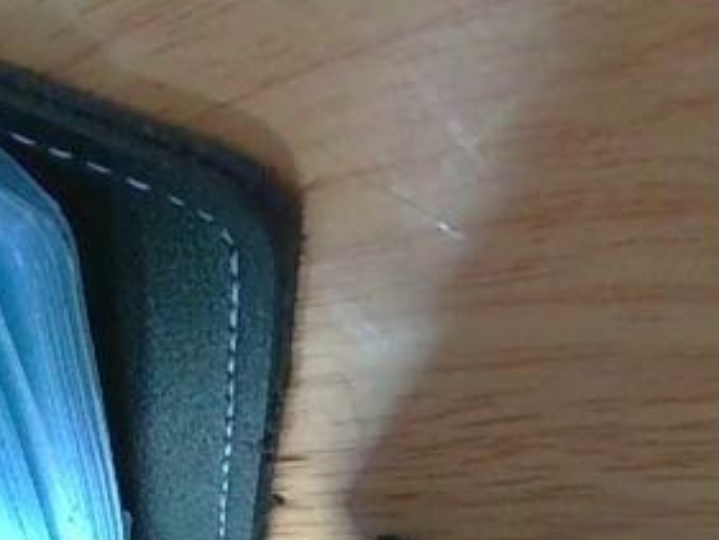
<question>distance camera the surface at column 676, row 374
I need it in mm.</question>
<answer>65 mm</answer>
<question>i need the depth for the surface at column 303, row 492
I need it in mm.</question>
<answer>95 mm</answer>
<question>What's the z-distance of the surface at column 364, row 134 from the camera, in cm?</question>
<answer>6.2 cm</answer>
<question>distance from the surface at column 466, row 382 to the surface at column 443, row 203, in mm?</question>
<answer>17 mm</answer>
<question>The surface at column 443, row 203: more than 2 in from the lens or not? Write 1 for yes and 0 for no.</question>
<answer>1</answer>
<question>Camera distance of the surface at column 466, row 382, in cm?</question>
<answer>7.4 cm</answer>
